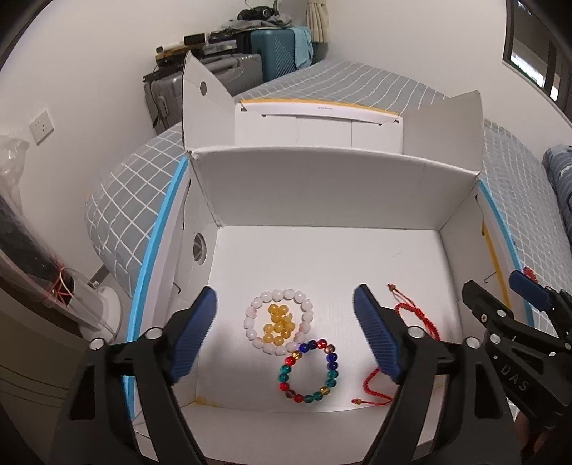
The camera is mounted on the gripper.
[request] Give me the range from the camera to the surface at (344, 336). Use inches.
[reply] 8.1 inches
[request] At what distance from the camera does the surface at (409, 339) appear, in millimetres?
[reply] 65 millimetres
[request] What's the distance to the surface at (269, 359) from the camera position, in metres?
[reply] 0.195 metres
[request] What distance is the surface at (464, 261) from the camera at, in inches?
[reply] 8.4 inches
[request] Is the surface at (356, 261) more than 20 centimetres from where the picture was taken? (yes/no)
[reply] Yes
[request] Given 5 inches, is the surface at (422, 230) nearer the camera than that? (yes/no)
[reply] No
